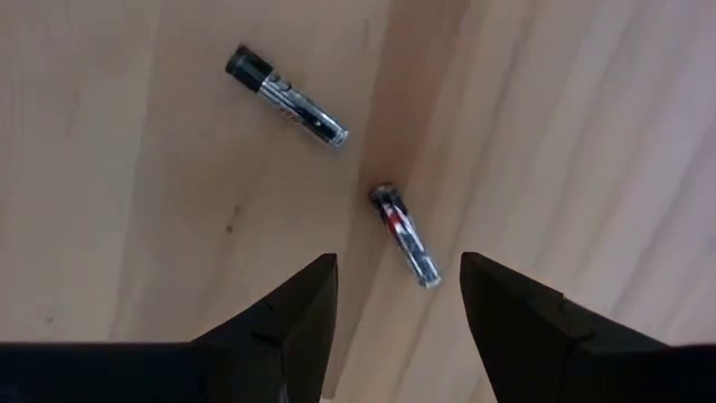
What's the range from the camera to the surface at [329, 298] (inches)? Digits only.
3.6
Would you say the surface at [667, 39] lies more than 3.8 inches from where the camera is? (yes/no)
yes
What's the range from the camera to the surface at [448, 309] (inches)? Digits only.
5.9
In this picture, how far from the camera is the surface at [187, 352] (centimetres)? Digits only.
3.6
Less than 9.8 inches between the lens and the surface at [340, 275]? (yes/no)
yes
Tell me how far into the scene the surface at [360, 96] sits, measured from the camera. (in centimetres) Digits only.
12.2
